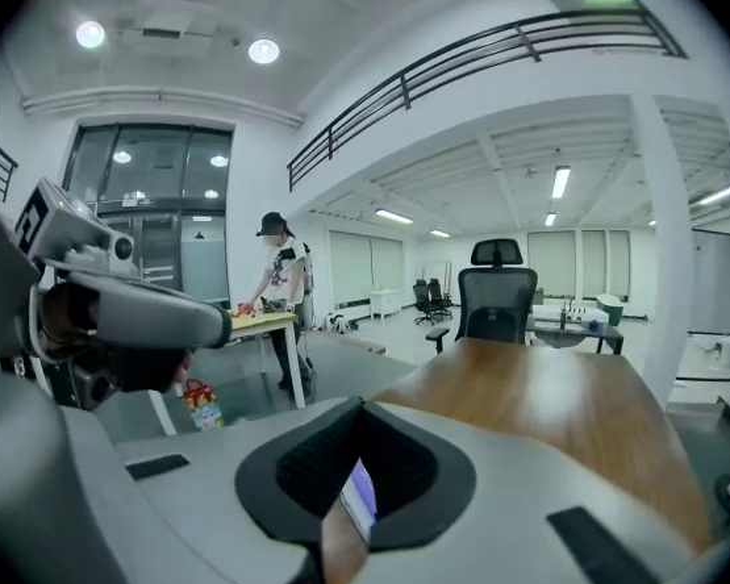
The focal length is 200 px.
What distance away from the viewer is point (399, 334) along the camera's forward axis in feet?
13.49

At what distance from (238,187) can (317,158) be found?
1665 millimetres

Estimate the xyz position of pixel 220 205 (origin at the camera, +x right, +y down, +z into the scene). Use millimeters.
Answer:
(-2896, -1767, 3338)

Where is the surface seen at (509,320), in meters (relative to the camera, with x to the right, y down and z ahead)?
(0.906, 0.168, 1.075)

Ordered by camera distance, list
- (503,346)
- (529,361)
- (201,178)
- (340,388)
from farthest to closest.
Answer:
(201,178) → (340,388) → (503,346) → (529,361)

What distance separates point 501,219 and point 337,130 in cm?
432.2

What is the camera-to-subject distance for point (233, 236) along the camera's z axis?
3.38 m

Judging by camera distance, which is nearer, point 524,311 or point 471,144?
point 524,311

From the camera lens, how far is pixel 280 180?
383.5cm

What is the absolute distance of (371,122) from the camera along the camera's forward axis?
2273mm

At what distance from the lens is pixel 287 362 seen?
1612 mm

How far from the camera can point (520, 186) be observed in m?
2.67

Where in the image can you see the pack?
(359, 496)

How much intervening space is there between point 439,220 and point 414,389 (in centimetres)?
525.1

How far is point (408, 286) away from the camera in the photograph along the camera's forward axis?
22.186 ft

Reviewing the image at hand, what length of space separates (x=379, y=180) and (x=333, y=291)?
303.3 centimetres

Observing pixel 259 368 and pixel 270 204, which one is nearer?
pixel 259 368

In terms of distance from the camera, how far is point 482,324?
3.935 feet
